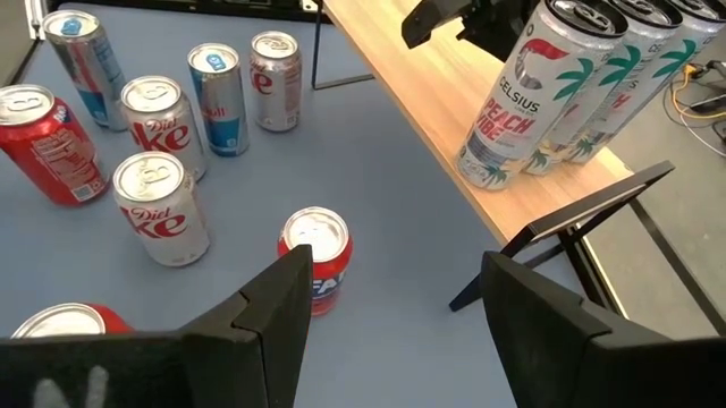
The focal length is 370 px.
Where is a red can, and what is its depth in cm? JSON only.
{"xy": [47, 143], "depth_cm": 34.0}
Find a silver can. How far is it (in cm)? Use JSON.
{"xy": [276, 58], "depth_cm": 44.4}
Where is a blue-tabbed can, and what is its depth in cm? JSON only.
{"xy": [212, 58], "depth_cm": 40.2}
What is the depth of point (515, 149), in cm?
28.2
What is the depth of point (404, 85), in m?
0.412
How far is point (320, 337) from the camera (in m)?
0.379
